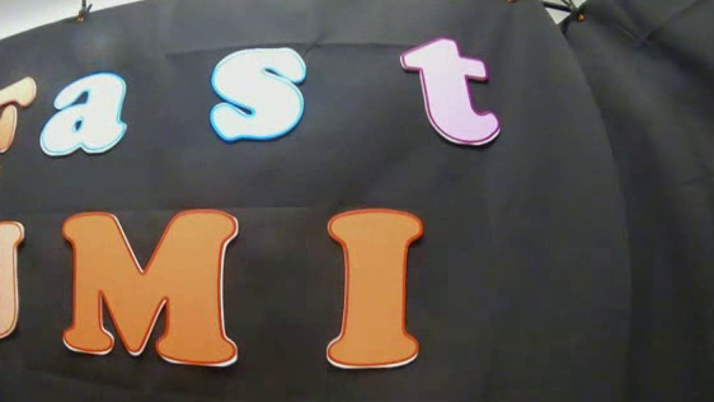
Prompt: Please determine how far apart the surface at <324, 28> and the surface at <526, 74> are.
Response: About 45.5 centimeters.

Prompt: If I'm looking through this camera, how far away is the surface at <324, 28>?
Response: That's 79.2 centimeters.

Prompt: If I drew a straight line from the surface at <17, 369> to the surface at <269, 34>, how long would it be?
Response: It's about 95.1 centimeters.

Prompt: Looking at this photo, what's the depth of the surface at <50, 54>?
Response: The surface at <50, 54> sits about 71.0 centimeters away.

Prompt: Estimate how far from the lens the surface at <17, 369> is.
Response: Roughly 53.8 centimeters.

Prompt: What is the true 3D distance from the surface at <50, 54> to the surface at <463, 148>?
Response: Roughly 94.6 centimeters in a straight line.

